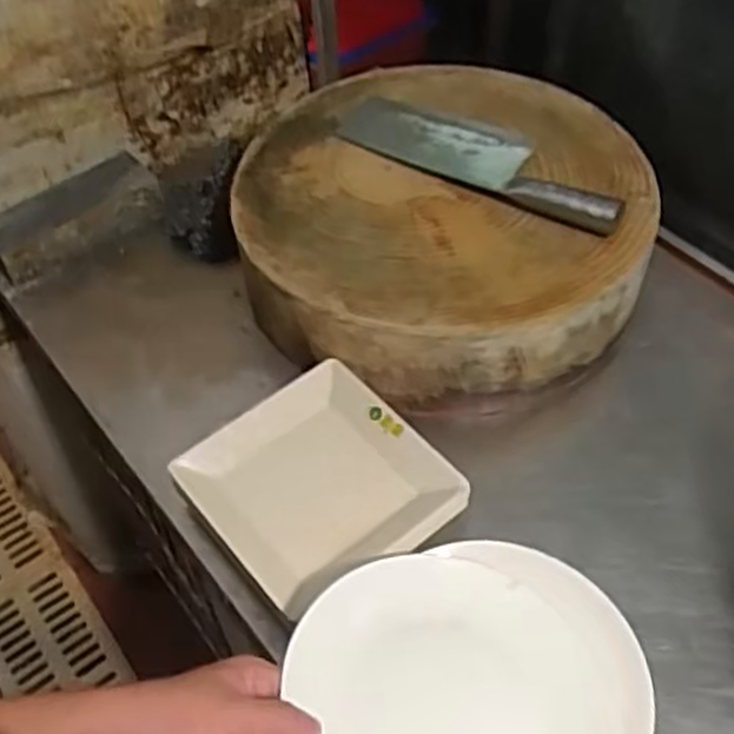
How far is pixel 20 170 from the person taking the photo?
39.15 inches

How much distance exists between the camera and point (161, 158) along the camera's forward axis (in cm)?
108.4

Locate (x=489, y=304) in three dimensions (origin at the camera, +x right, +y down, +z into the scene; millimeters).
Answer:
(108, -55, 772)

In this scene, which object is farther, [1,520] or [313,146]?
[1,520]

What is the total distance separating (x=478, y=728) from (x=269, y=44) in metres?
0.881

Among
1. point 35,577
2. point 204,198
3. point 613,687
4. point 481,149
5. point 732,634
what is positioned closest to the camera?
point 613,687

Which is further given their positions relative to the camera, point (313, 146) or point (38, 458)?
point (38, 458)

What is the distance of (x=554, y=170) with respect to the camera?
893 mm

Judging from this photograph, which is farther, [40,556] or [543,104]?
[40,556]

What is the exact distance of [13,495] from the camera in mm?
1797

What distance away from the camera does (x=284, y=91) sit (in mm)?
1192

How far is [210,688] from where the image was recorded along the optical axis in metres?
0.525

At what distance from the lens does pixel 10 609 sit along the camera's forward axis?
1628 millimetres

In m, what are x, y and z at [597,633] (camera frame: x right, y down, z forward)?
(0.171, 0.198, 0.650)

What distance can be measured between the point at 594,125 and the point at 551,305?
260 millimetres

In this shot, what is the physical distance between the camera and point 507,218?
2.800 feet

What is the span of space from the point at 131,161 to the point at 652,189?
1.994ft

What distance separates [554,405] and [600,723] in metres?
0.324

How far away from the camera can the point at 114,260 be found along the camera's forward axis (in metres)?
1.002

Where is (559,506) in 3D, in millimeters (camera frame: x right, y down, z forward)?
(169, 122, 769)

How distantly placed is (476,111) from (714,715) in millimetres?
632

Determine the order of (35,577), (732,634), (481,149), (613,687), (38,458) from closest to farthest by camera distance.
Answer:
(613,687), (732,634), (481,149), (38,458), (35,577)

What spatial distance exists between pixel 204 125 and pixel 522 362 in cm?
58.7
